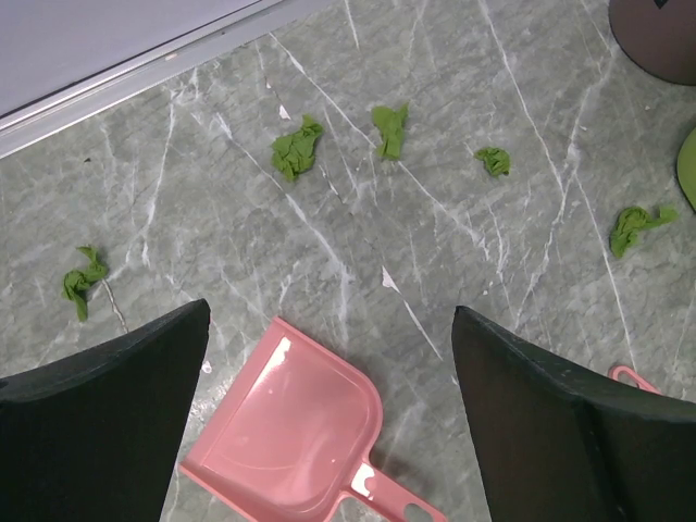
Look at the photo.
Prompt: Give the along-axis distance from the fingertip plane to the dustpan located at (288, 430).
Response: 38 mm

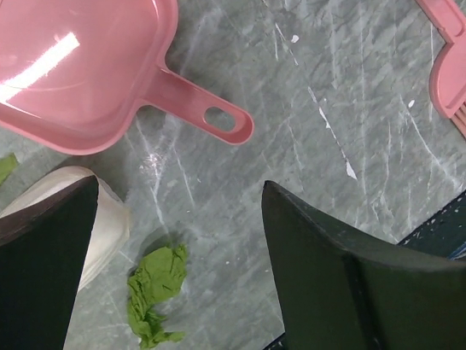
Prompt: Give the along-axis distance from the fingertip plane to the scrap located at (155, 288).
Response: 6 mm

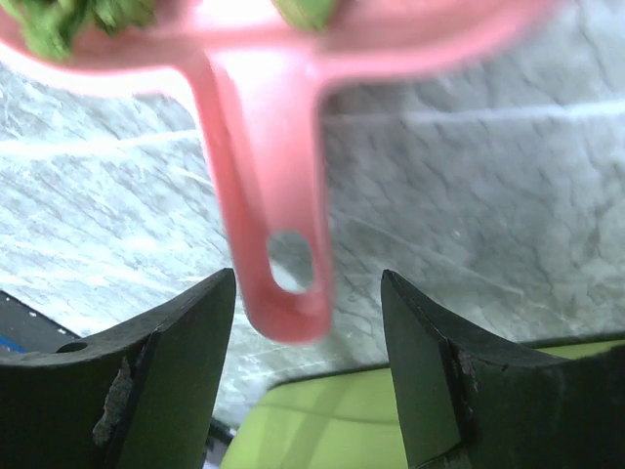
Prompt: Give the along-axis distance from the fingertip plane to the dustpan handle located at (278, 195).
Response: 8 mm

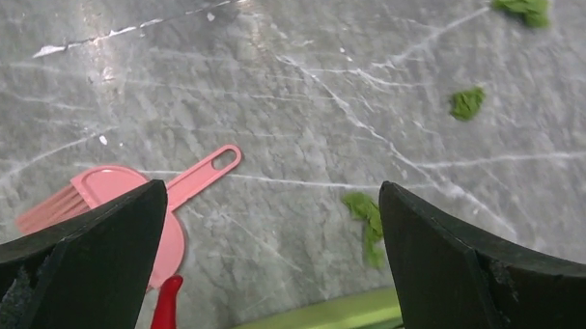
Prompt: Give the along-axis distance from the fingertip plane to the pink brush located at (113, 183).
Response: 103 mm

